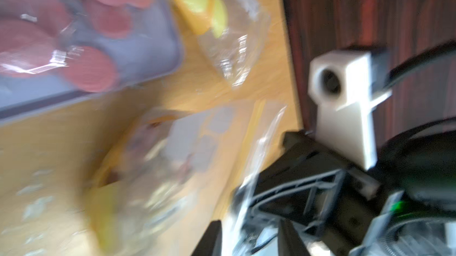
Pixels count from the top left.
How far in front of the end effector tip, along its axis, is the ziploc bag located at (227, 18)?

24.7cm

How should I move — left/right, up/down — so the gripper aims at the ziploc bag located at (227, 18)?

2.9cm left, 9.7cm up

